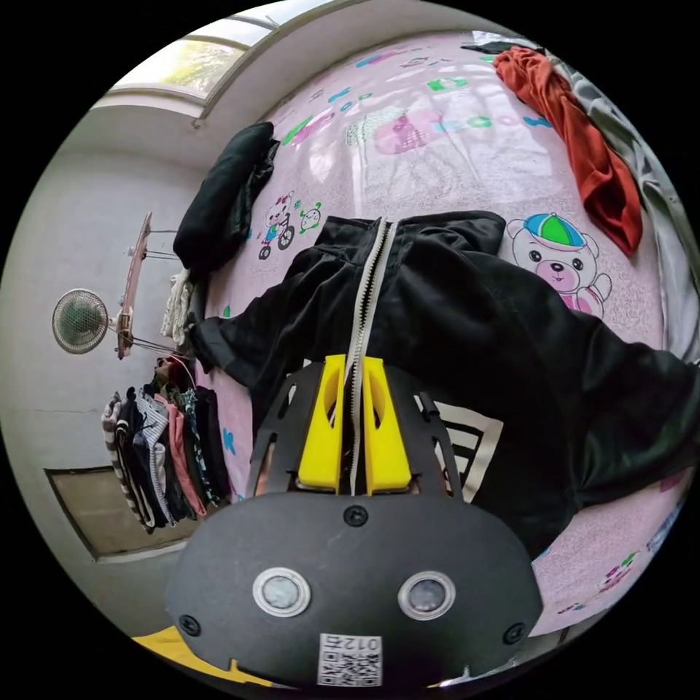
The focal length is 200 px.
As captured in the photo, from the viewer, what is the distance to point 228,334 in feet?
1.335

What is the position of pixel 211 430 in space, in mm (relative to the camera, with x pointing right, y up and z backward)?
(-466, -246, -557)

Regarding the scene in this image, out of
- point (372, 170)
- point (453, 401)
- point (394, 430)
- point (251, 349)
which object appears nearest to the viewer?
point (394, 430)

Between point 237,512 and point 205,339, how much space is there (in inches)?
21.91

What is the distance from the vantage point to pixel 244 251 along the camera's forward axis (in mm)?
487

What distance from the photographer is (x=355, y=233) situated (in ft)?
0.775

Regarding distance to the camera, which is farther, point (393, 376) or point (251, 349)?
point (251, 349)

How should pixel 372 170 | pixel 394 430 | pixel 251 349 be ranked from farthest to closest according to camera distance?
pixel 251 349
pixel 372 170
pixel 394 430

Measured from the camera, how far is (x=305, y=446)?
6.7 cm

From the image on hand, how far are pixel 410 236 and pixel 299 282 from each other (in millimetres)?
149

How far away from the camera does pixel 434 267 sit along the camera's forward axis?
152 millimetres

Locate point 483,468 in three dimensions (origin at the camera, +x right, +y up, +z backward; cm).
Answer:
(12.2, -10.4, -15.0)

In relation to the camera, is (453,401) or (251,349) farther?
(251,349)

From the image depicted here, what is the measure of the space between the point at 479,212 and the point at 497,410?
0.189 m

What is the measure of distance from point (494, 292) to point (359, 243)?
0.560 ft

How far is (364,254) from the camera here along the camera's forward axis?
212 mm

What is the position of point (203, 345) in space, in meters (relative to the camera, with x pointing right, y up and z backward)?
(-0.409, 0.029, -0.477)

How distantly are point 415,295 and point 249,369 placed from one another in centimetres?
33.3

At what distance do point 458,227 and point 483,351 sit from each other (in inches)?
4.64

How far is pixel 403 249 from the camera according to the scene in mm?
204

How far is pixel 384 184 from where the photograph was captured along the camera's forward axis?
9.35 inches

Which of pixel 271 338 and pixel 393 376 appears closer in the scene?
pixel 393 376

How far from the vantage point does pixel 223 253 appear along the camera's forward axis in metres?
0.518
